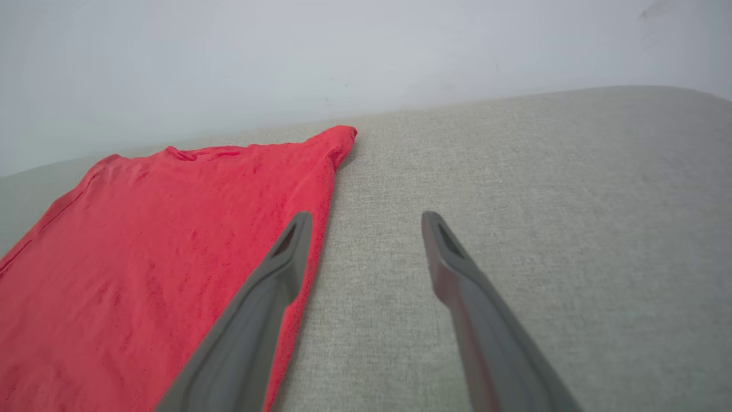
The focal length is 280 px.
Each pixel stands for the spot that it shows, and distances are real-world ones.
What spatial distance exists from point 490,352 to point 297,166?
22.8 centimetres

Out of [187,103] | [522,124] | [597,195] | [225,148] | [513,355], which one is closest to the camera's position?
[513,355]

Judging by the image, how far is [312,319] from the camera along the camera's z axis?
0.162m

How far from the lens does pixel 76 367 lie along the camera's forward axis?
0.165 meters

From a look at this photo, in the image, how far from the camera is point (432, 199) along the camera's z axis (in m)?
0.207

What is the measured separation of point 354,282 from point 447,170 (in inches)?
4.70

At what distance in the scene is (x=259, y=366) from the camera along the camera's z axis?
6.3cm

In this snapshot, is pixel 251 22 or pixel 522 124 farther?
pixel 251 22

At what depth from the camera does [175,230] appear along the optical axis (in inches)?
9.20

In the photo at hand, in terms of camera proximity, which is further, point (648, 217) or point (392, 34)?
point (392, 34)

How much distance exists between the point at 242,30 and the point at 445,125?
0.333m

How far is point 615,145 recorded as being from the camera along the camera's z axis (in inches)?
8.64

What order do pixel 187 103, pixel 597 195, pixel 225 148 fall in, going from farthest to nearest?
1. pixel 187 103
2. pixel 225 148
3. pixel 597 195

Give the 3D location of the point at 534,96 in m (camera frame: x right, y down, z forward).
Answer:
(0.186, -0.116, 0.299)

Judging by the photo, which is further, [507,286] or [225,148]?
[225,148]

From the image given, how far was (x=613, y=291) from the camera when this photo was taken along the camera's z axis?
14.6 centimetres

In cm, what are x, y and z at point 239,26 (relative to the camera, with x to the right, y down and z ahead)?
(-18.0, -25.4, 39.5)

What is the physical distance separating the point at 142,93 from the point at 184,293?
0.476 meters

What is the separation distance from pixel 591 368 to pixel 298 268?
0.146m

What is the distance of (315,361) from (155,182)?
260 millimetres

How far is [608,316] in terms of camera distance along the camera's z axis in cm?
13.8

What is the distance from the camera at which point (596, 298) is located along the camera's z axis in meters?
0.145

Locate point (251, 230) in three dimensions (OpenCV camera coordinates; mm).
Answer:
(-88, 21, 216)
